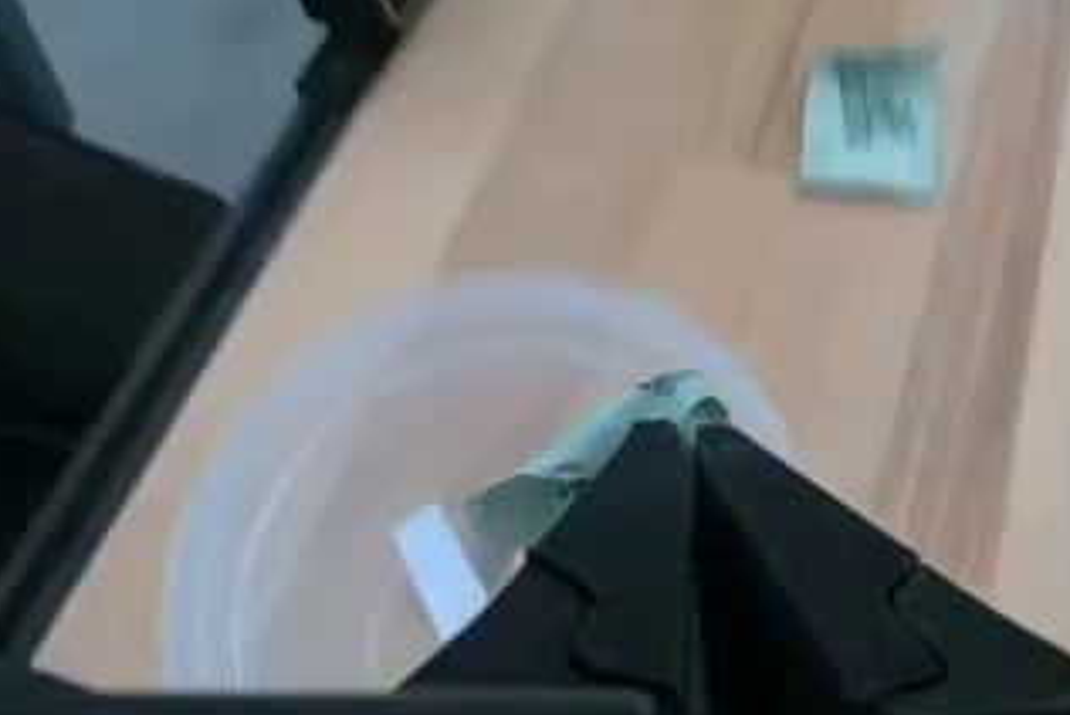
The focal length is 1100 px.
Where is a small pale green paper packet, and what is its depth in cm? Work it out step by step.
Pixel: (875, 140)
Endpoints: (805, 119), (941, 122)
Size in pixels = √((941 - 805)² + (122 - 119)²) = 136 px
Physical size ≈ 3.4 cm
Depth = focal length × physical size / size in pixels = 1100 × 3.4 / 136 = 27.5 cm
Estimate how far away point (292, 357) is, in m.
0.268
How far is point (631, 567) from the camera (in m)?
0.074
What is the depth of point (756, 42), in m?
0.309
